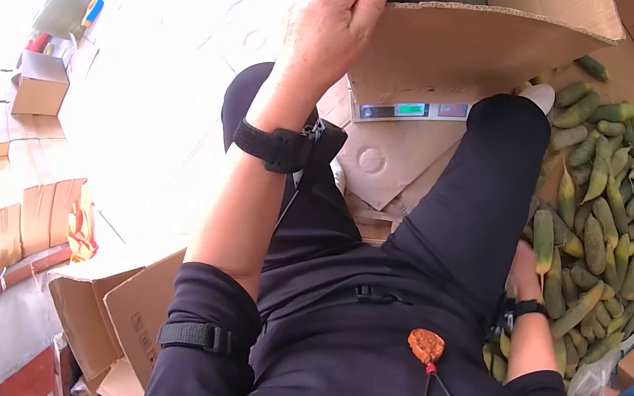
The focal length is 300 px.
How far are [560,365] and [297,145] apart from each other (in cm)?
94.1

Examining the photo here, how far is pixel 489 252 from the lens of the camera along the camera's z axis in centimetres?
32.4

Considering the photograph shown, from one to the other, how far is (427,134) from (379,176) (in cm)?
18.1

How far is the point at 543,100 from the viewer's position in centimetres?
55.8

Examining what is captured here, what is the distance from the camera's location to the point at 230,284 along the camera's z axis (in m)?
0.245

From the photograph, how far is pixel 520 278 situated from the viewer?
0.415 m

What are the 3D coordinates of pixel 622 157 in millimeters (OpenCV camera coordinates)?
(915, -164, 538)

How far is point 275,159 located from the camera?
0.237 meters

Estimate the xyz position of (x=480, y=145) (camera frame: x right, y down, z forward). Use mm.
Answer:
(217, -76, 353)

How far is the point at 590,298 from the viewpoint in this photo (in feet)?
1.690

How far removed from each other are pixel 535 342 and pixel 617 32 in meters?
0.448

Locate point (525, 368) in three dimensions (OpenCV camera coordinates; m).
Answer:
(0.280, 0.239, 0.284)

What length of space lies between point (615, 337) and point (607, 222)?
0.531 metres

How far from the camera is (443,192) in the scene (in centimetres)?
38.3

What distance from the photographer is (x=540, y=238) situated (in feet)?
2.001

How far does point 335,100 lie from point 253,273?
0.621 m

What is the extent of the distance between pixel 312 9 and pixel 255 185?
0.143 metres

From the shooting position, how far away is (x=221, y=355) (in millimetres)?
188
